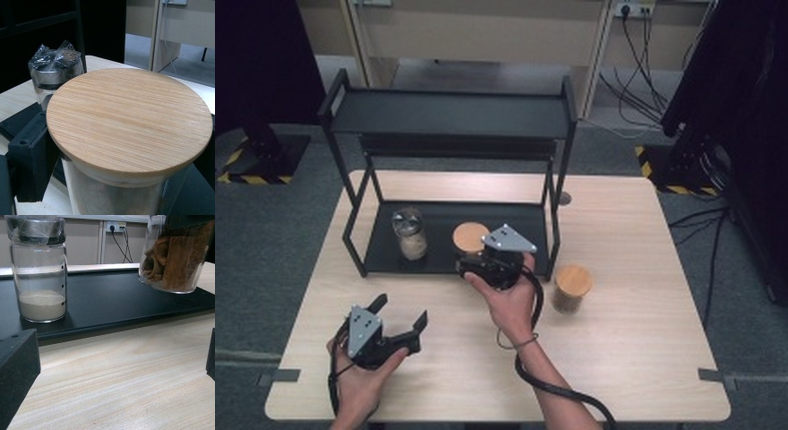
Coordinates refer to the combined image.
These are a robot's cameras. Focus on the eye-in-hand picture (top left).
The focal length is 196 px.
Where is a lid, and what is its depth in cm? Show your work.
Pixel: (128, 121)
Edges: (48, 127), (211, 127)
Size in pixels = 211 - 48 = 163 px
Actual size ≈ 5.2 cm
Distance = focal length * actual size / size in pixels = 196 * 5.2 / 163 = 6.3 cm
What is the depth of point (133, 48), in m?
2.341
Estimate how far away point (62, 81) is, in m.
0.195
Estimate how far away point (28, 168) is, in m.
0.062
